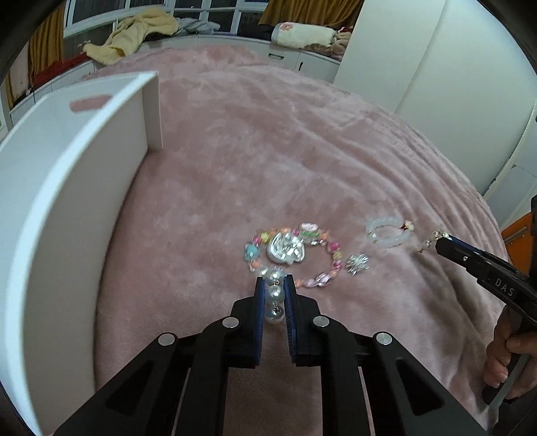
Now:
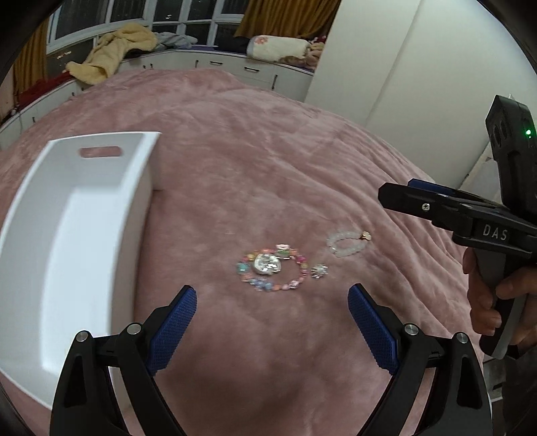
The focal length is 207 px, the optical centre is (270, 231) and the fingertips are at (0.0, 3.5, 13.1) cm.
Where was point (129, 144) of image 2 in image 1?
[119, 90]
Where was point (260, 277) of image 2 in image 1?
[275, 267]
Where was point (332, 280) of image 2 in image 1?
[372, 278]
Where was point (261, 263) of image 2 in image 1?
[279, 247]
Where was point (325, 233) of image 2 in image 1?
[363, 215]
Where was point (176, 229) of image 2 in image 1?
[167, 195]
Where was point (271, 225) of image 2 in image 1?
[295, 198]
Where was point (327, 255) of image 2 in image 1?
[366, 244]
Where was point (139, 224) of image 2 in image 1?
[123, 187]
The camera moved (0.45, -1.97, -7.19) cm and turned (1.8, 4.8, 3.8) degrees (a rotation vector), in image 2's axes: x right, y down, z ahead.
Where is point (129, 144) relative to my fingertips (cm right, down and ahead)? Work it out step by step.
Same point in image 1: (119, 90)
Lens distortion: too large to triangulate
Estimated depth ≈ 18.9 cm
Right of the camera ≈ -17.1 cm
Down from the camera ≈ -10.4 cm
Offset = (right, down, depth) - fingertips = (-17.1, -10.4, 18.9) - (0.0, 3.5, 13.1) = (-17.1, -13.9, 5.8) cm
Between the fingers? no
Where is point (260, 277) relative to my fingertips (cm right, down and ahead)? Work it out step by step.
Same point in image 1: (275, 267)
Lens distortion: small
With the camera's turn undone = (275, 267) rotated by (-1.8, -4.8, -3.8) degrees = (260, 274)
Disparity in y = 274 - 277 = -3 px, too small to triangulate
Estimated depth ≈ 23.4 cm
Right of the camera ≈ -1.2 cm
Down from the camera ≈ 5.4 cm
Offset = (right, down, depth) - fingertips = (-1.2, 5.4, 23.4) - (0.0, 3.5, 13.1) = (-1.2, 1.9, 10.3) cm
Between the fingers? no
